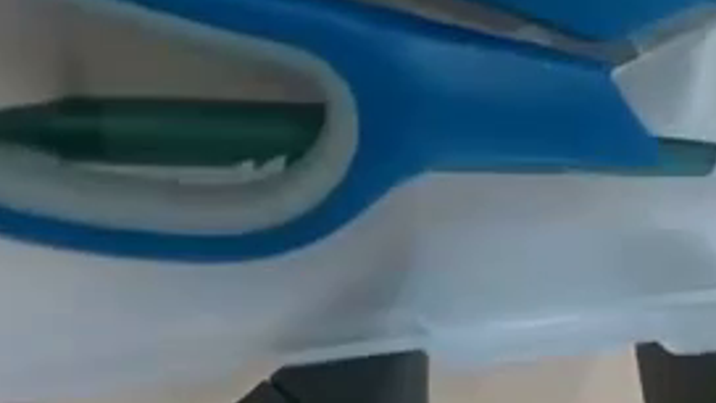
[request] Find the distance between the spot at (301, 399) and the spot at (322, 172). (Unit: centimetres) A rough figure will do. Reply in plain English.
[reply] Around 3 centimetres.
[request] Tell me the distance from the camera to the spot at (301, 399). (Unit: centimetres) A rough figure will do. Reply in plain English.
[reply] 7 centimetres or so.
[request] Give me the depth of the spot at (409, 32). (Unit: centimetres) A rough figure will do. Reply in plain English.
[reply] Somewhere near 9 centimetres.
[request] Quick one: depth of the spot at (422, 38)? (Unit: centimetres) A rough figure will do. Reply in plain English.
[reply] Maybe 9 centimetres.
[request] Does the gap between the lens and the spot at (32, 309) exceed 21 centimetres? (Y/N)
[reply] N.
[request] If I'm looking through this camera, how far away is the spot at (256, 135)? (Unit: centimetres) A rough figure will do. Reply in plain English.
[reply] Around 10 centimetres.
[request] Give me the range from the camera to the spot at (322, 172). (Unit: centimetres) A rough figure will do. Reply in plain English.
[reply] Somewhere near 9 centimetres.
